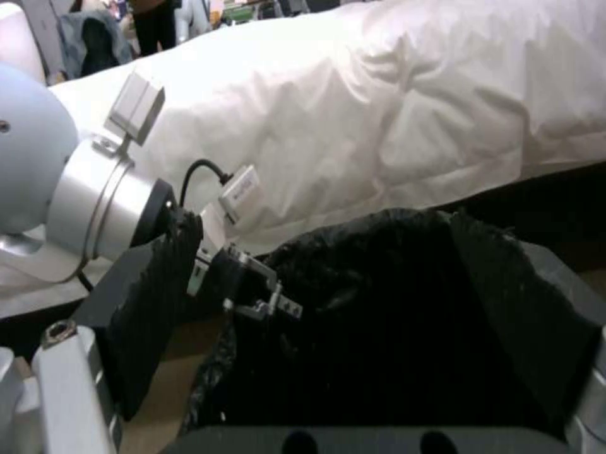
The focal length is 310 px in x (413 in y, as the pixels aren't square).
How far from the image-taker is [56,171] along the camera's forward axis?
0.247 m

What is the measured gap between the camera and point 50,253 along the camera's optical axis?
0.840ft

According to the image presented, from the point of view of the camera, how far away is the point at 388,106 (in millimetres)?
459

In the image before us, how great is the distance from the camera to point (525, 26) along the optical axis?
17.57 inches

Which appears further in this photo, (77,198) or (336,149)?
(336,149)

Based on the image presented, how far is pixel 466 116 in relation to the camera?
0.447 meters

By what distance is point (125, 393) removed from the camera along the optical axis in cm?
7.2

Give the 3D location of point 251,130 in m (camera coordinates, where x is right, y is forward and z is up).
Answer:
(-0.076, 0.453, 0.105)

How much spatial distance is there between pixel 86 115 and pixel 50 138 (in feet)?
0.883

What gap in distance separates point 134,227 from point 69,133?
79mm

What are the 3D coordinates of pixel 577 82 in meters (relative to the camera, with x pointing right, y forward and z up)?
(0.398, 0.444, 0.156)

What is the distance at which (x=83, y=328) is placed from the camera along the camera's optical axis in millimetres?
67

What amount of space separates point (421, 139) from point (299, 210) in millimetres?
202

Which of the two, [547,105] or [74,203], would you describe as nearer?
[74,203]

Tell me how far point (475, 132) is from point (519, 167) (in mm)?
93

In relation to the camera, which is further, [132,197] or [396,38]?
[396,38]

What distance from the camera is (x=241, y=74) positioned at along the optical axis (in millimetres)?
462

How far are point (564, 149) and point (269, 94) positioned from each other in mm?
459

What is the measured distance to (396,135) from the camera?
1.534 ft

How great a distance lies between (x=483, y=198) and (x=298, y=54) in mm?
397

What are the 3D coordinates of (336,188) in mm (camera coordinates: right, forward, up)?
(50, 468, 42)
